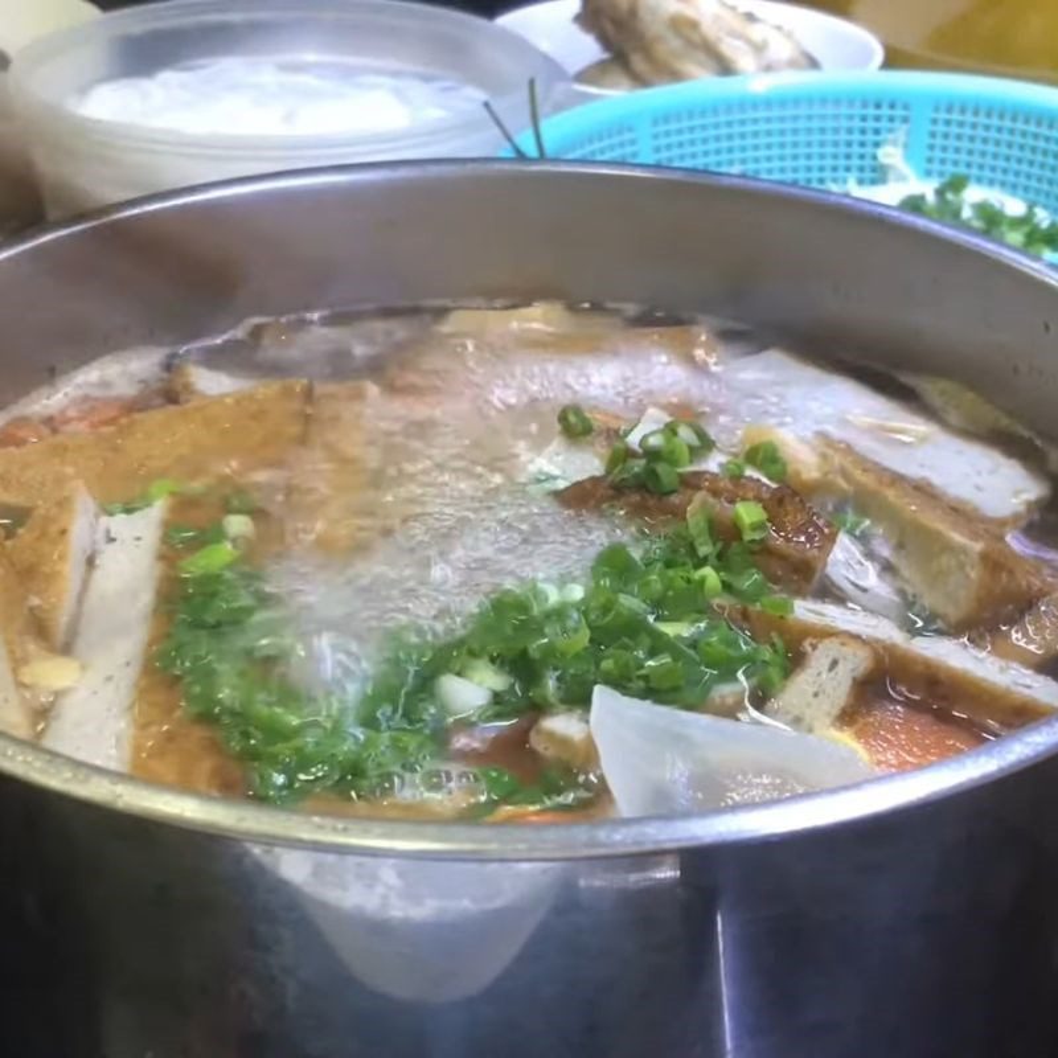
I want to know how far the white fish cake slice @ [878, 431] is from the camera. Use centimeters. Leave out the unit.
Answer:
67.1
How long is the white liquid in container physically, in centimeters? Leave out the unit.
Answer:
14.8
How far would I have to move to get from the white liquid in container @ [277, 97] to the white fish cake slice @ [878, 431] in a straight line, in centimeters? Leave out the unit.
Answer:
27.6
